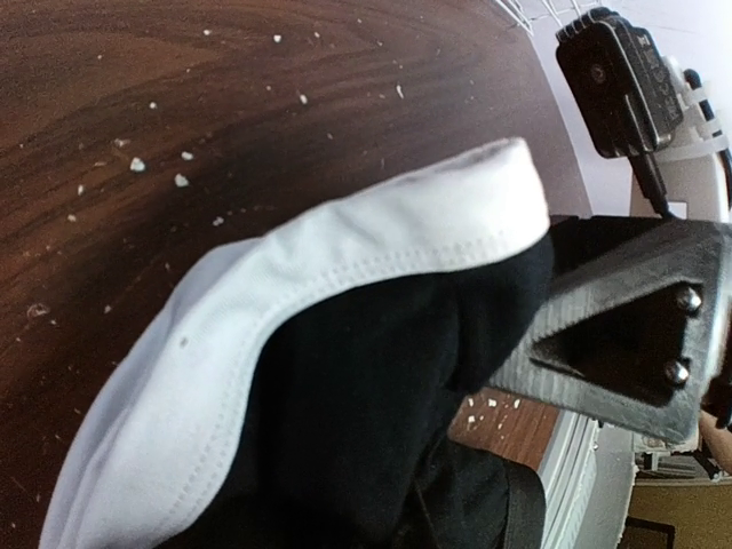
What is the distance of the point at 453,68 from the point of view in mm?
211

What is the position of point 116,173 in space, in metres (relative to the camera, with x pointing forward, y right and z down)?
(0.073, -0.061, -0.026)

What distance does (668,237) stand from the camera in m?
0.084

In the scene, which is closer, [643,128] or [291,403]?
[291,403]

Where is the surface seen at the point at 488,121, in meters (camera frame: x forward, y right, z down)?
(0.236, 0.075, -0.110)

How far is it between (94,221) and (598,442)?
46.9 centimetres

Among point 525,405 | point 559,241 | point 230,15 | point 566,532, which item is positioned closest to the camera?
point 230,15

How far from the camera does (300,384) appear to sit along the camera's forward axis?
7.9cm

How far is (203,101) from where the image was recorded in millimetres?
92

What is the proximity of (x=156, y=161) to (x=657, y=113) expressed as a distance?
0.509 ft

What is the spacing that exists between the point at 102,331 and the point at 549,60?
1.794ft

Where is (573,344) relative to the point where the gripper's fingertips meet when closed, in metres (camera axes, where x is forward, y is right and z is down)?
(0.005, 0.055, -0.035)

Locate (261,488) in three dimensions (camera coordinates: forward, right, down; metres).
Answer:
(0.078, -0.027, 0.047)

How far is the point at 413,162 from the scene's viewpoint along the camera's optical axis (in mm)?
161

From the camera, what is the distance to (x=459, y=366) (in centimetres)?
8.5

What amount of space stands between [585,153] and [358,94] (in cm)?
45.7

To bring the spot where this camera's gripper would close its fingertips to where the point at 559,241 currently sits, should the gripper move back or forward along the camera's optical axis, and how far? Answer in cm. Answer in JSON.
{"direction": "forward", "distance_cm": 3.9}

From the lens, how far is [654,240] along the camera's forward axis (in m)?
0.085

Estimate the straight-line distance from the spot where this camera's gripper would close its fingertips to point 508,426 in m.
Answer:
0.130

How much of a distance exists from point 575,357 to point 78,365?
12.4 cm

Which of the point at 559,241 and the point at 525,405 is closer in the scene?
the point at 559,241

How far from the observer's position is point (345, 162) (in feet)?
0.428

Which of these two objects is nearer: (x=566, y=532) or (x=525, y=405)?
(x=525, y=405)

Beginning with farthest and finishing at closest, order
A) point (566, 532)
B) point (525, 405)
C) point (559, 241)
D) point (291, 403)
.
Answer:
1. point (566, 532)
2. point (525, 405)
3. point (559, 241)
4. point (291, 403)

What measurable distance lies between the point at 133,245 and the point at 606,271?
0.115 metres

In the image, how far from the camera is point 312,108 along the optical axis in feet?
0.400

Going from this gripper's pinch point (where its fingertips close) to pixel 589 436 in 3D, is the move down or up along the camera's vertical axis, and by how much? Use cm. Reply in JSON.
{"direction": "down", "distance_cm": 10.1}
